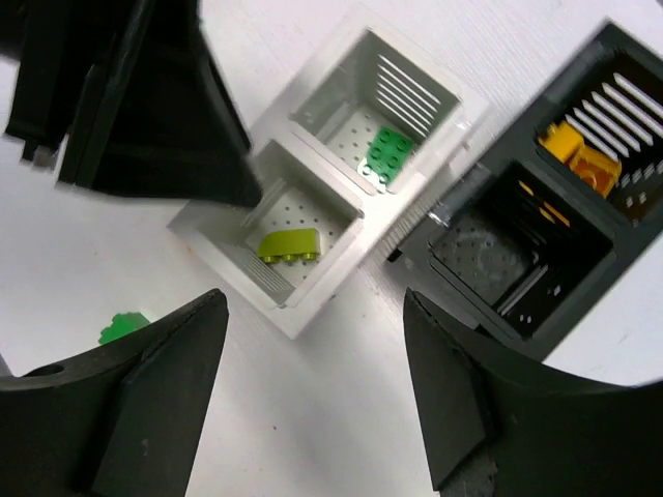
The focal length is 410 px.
[request] Which way is the small green brick at column 390, row 149, left or right of the gripper jaws? Use a full sentence.
[reply] To reach the small green brick at column 390, row 149, the hand has to go right.
[request] What advance is still needed to bring the fingertips level with the small green brick at column 390, row 149? Use a full sentence.
[reply] In the gripper's forward direction, the gap from the tips to the small green brick at column 390, row 149 measures 20.3 centimeters.
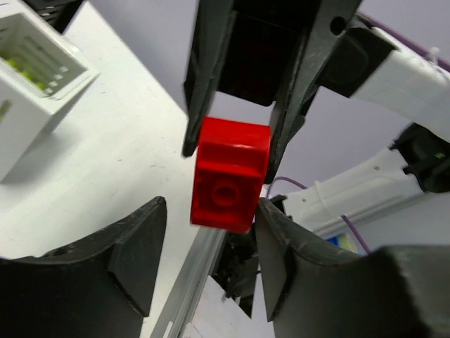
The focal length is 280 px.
[request] Which way is the red lego at column 233, row 151, left or right of the gripper jaws? Use a full sentence.
[reply] To reach the red lego at column 233, row 151, the hand has to go right.
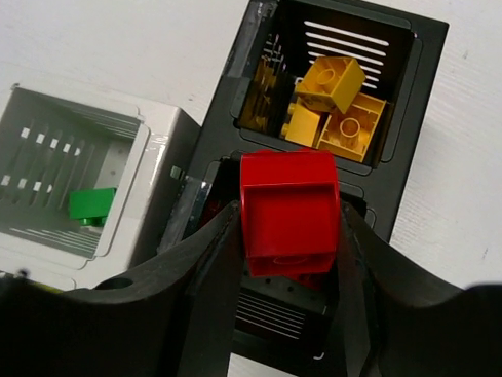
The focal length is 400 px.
[request] Which way is the green lego at column 88, row 204, left or right of the gripper jaws? Use a full sentence.
[reply] To reach the green lego at column 88, row 204, the hand has to go left.
